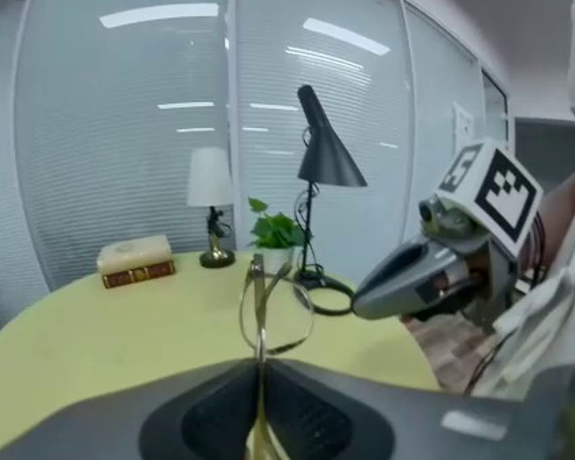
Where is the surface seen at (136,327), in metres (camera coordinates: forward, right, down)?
(0.324, -0.309, 0.199)

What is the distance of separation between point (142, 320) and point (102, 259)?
0.261 metres

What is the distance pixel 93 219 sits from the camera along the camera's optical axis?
679 millimetres

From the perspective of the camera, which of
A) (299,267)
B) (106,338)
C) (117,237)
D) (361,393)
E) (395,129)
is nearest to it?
(361,393)

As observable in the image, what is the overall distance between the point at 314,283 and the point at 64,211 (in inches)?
43.29

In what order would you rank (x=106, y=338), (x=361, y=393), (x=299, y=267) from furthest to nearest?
(x=299, y=267) → (x=106, y=338) → (x=361, y=393)

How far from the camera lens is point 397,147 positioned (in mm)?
1166

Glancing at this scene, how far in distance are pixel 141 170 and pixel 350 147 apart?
3.308 feet

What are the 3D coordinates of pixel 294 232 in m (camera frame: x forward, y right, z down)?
(0.580, 0.021, 0.005)

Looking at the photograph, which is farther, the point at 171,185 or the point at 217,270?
the point at 171,185

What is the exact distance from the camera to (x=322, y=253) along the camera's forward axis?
113.7 centimetres

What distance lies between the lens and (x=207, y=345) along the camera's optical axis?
0.312 metres

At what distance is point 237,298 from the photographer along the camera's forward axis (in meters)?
0.473

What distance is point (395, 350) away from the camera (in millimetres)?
326

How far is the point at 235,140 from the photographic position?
0.842m

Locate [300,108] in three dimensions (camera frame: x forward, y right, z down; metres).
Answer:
(0.920, 0.073, -0.574)

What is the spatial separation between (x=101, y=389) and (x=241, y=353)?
23.9 cm

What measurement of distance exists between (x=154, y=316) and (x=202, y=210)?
0.573m

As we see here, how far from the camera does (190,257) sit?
0.717m

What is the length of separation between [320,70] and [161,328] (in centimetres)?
122.4

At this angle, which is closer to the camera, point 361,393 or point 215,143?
point 361,393

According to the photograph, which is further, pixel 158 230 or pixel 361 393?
pixel 158 230

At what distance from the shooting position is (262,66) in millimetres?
813
